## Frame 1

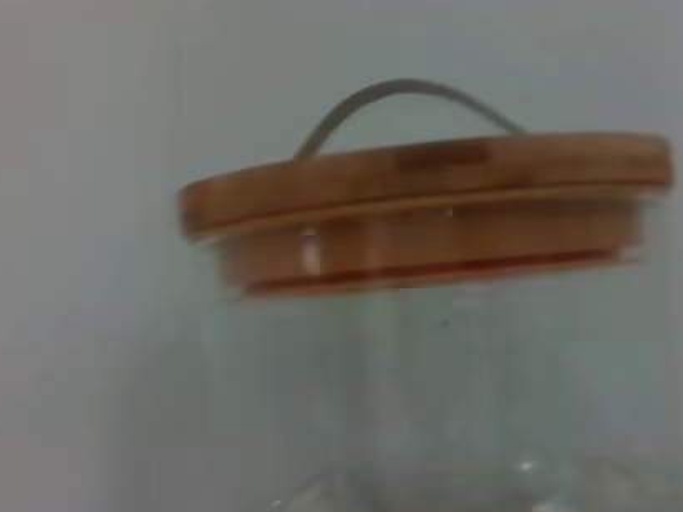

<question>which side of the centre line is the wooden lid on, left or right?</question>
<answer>Right.</answer>
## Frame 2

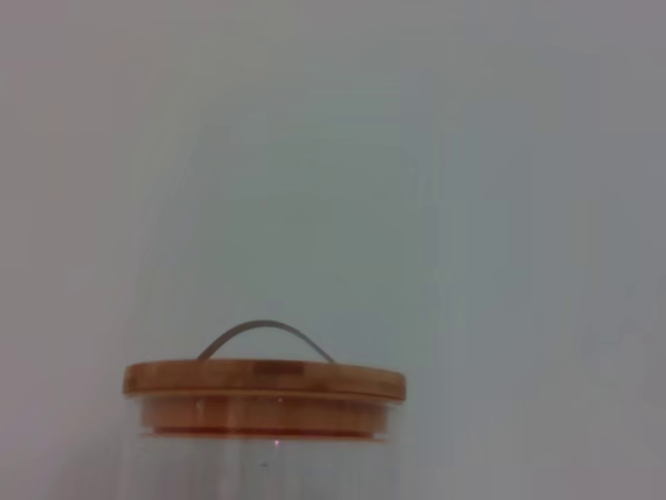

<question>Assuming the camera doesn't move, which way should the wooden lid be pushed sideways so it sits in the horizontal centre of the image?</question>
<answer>Right.</answer>
